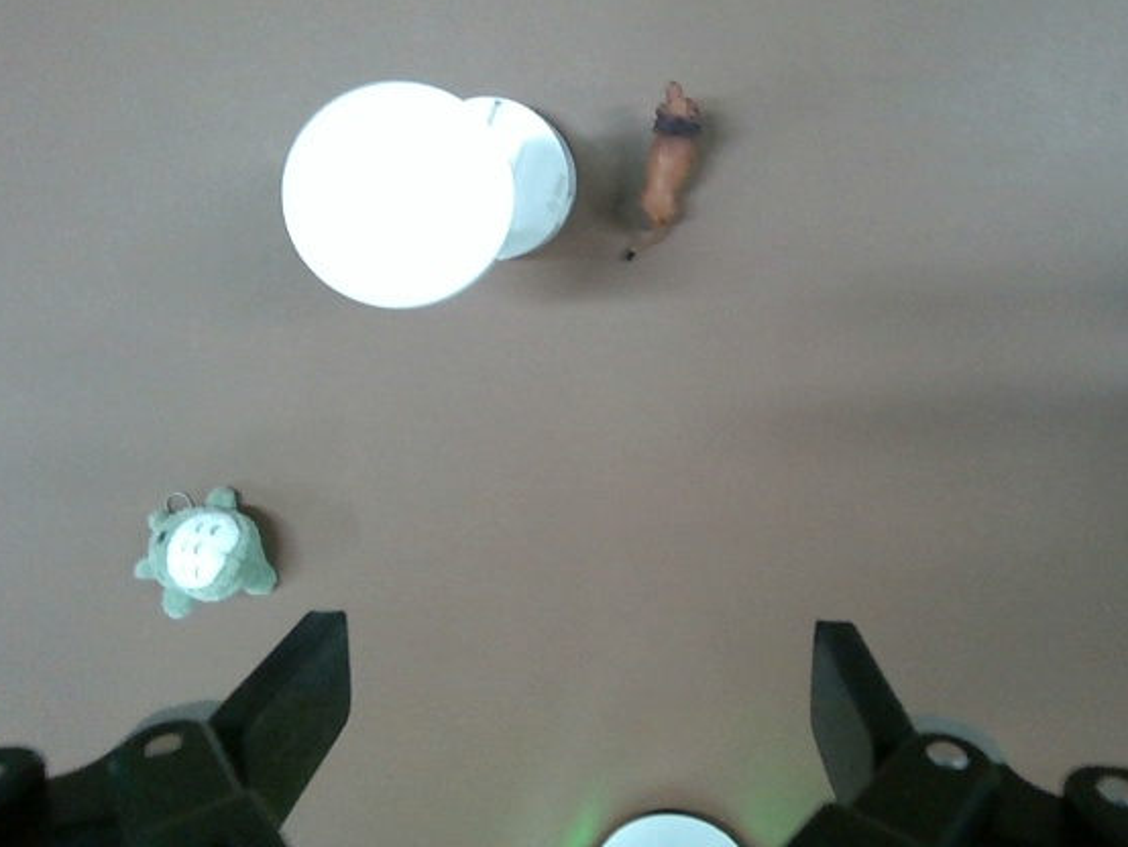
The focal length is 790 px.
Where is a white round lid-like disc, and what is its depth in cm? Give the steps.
Position in the image: (396, 186)
Opposite edges: (316, 115), (477, 276)
Apparent size = √((477 - 316)² + (276 - 115)²) = 228 px
True size ≈ 11.3 cm
Depth = focal length · true size / apparent size = 790 · 11.3 / 228 = 39.2 cm
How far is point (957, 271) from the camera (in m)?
0.595
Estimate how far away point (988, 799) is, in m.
0.097
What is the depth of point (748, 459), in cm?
63.6
